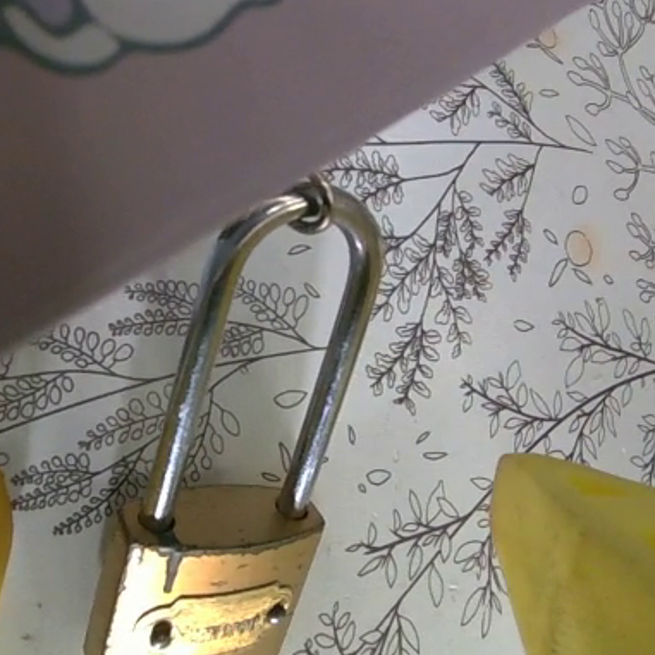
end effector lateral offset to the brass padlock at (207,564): Left by 6 millimetres.
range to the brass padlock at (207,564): 85 millimetres.
